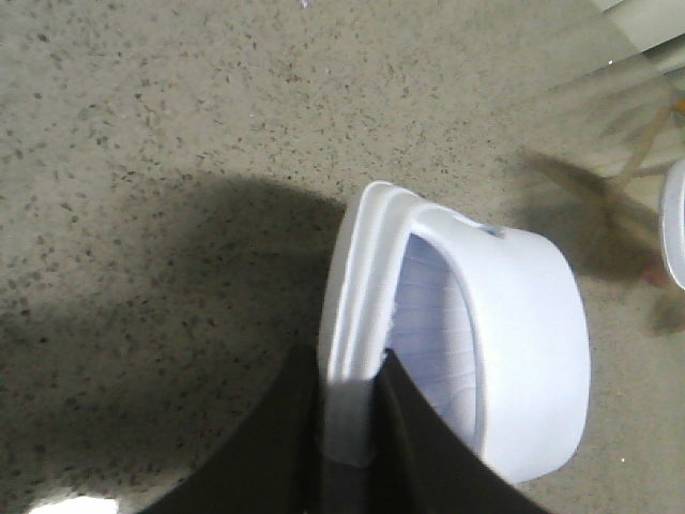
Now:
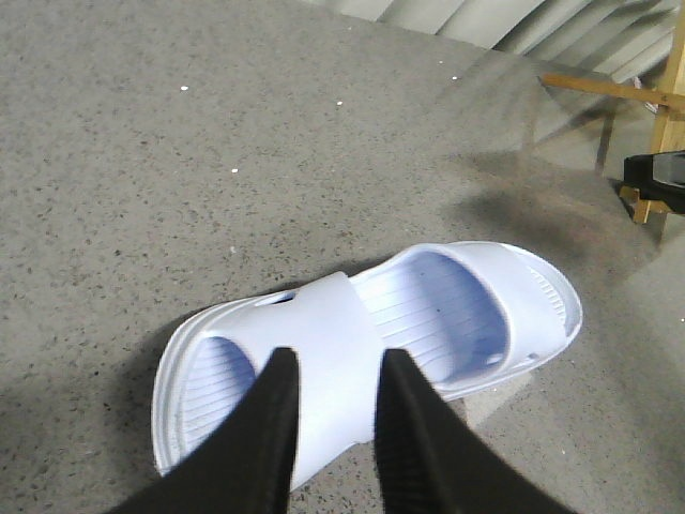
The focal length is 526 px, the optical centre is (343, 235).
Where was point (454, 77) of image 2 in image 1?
[609, 61]
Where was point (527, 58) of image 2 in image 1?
[665, 78]
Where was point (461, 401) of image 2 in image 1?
hidden
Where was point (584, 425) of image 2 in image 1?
[639, 441]
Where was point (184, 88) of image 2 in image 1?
out of view
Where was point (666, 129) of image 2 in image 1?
out of view
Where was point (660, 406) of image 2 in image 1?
out of view
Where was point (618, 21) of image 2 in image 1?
out of view
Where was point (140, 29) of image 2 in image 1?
out of view
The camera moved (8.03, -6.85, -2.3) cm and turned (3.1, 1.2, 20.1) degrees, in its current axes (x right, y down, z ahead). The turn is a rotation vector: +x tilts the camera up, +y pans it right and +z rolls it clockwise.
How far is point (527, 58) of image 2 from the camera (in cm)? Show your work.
Match in image 1: (665, 78)
Lens distortion: small
With the camera's turn undone = (665, 78) rotated by (-3.1, -1.2, -20.1) degrees = (578, 14)
Disparity in x = 578 - 527 = 51 px
Pixels from centre = 578 - 343 = 235 px
Depth = (focal length · move right - pixels from centre · move ahead) / disparity = (526 · 8.03 - 235 · (-2.3)) / 51 = (4223.78 - (-540.5)) / 51 = 4764.28 / 51 = 93.4 cm
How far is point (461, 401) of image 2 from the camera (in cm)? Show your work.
Match in image 1: hidden, so can't triangulate
Depth by eye ≈ 40.2 cm
